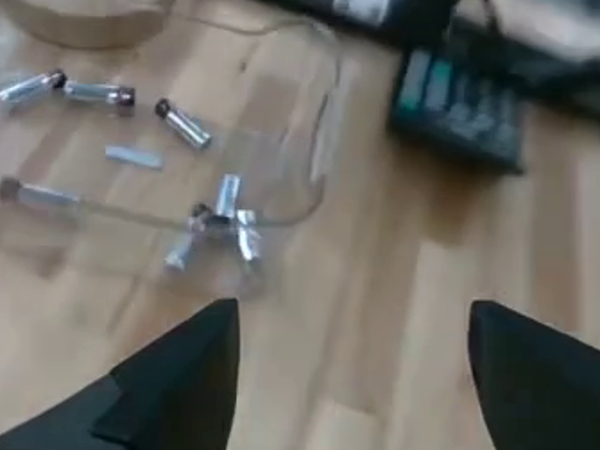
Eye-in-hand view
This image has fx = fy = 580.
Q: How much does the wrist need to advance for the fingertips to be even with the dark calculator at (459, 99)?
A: 16.3 in.
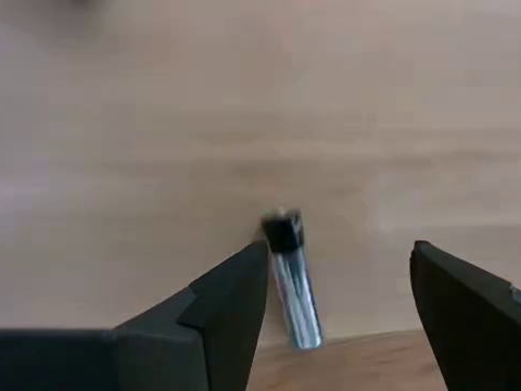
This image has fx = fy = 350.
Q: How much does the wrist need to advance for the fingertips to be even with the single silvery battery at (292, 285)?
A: 0.7 in.
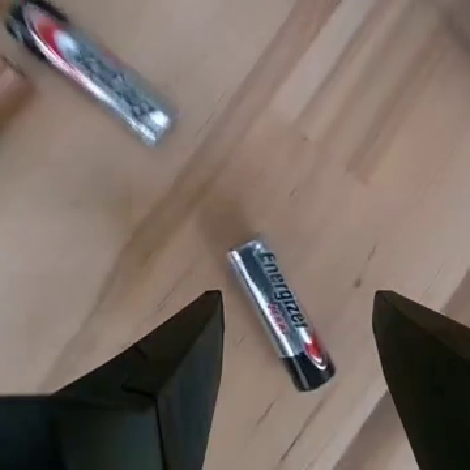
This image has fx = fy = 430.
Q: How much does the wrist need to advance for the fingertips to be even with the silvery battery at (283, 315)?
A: 0.7 in.
